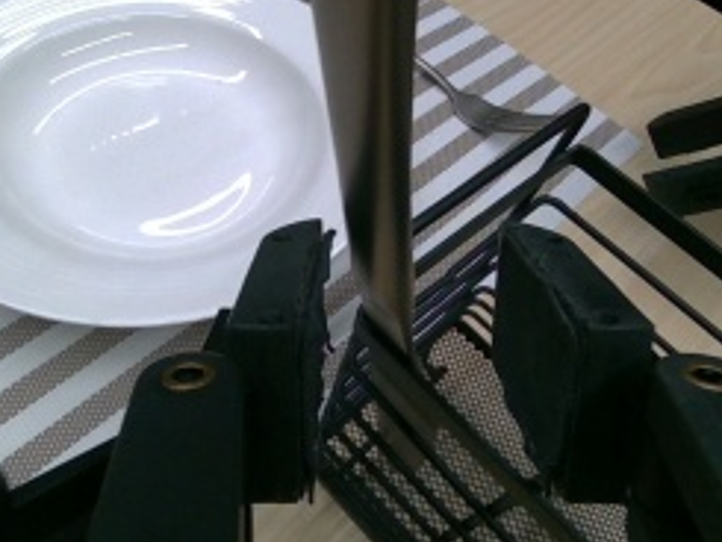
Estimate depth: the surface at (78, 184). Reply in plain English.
The surface at (78, 184) has a depth from the camera of 0.280 meters.

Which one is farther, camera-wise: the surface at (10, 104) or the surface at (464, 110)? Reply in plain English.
Looking at the surface at (10, 104) and the surface at (464, 110), the one further back is the surface at (464, 110).

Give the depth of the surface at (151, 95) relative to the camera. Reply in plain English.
The surface at (151, 95) has a depth from the camera of 0.315 meters.

